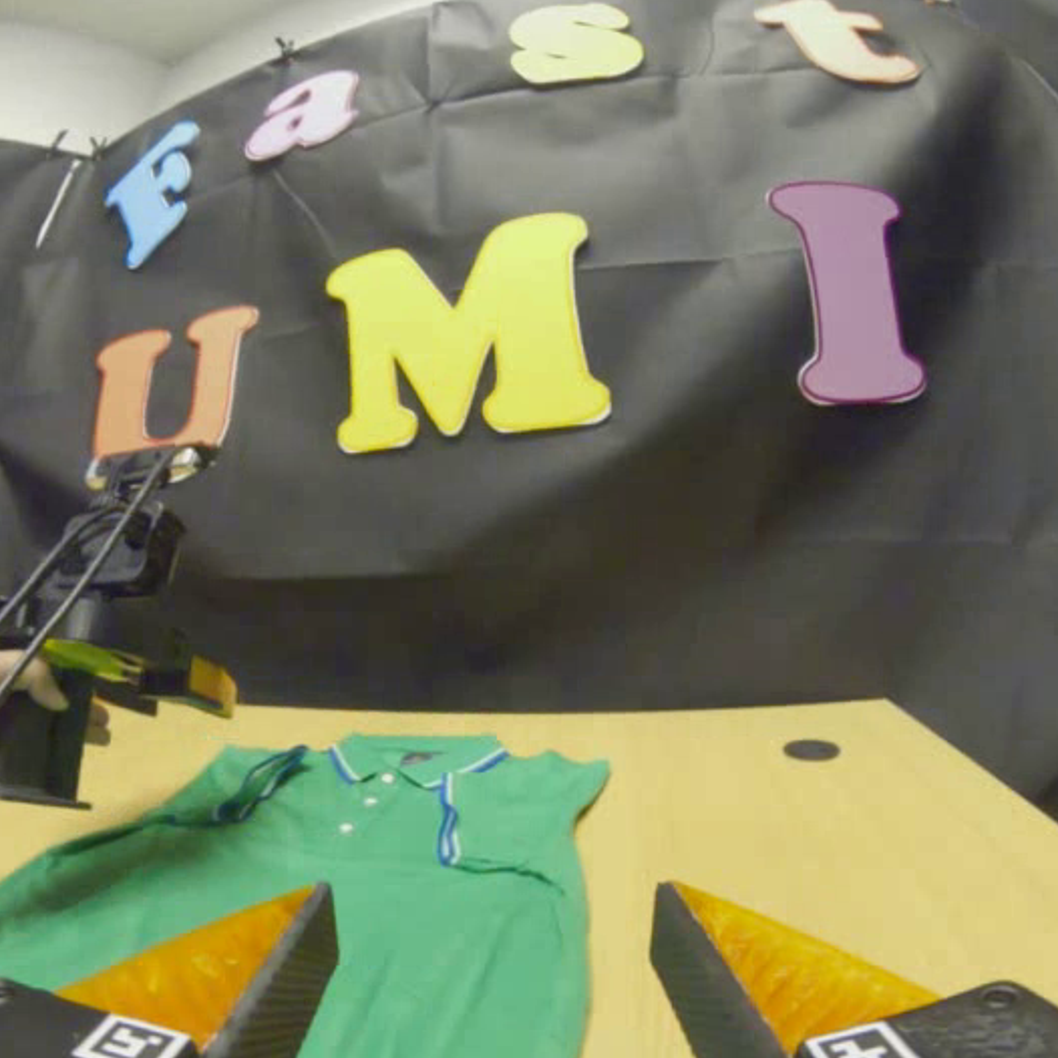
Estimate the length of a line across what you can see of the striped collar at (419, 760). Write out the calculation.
Physical size ≈ 16.1 cm
Edge pixels: (330, 759), (499, 762)
Apparent size = √((499 − 330)² + (762 − 759)²) = 169 px
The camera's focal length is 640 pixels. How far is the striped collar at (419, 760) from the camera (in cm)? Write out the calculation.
Depth = focal length × physical size / apparent size = 640 × 16.1 / 169 = 61.0 cm
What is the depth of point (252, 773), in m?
0.53
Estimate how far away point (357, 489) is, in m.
0.76
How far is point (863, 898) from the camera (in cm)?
31.1
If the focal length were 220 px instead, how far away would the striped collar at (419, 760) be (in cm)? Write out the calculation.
Depth = focal length × physical size / apparent size = 220 × 16.1 / 169 = 21.0 cm
